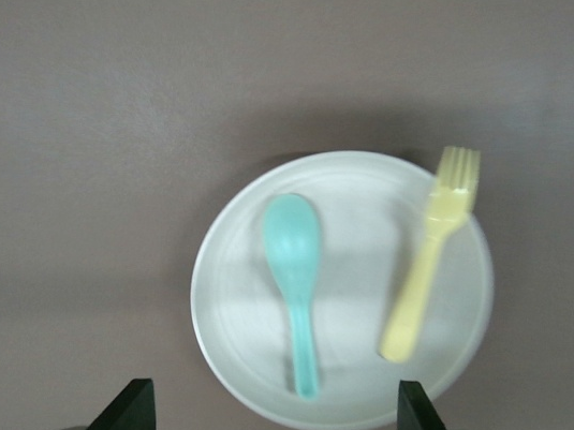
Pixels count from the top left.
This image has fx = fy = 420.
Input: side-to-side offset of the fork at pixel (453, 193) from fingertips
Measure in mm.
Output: Roughly 101 millimetres to the right for the fork at pixel (453, 193).
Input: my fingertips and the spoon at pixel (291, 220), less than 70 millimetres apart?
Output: no
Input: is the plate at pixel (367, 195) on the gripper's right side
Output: yes
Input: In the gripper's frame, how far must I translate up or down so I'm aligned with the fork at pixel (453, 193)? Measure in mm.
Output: The up/down offset of the fork at pixel (453, 193) from the tool axis, in the tool frame, is 89 millimetres up.
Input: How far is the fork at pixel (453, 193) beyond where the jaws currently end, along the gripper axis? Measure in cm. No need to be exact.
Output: Roughly 9 centimetres.
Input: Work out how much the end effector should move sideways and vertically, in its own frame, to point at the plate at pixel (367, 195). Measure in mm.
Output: The sideways and vertical offset from the gripper's axis to the plate at pixel (367, 195) is 53 millimetres to the right and 89 millimetres up.
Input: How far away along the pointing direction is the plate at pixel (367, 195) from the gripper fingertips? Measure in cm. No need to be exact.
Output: Still 12 centimetres.
